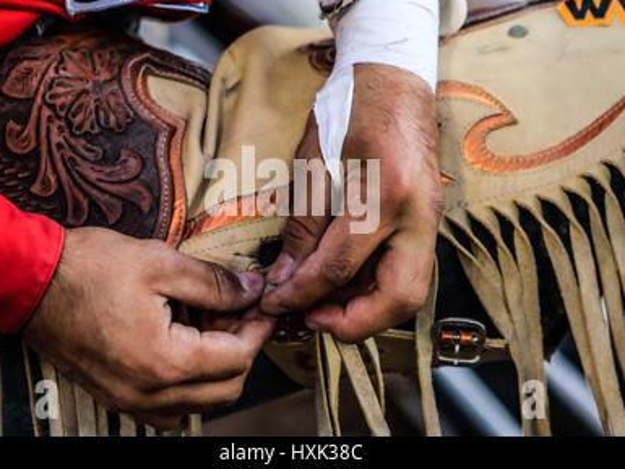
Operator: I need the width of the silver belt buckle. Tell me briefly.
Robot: Width-wise, the silver belt buckle comes in at 3.2cm.
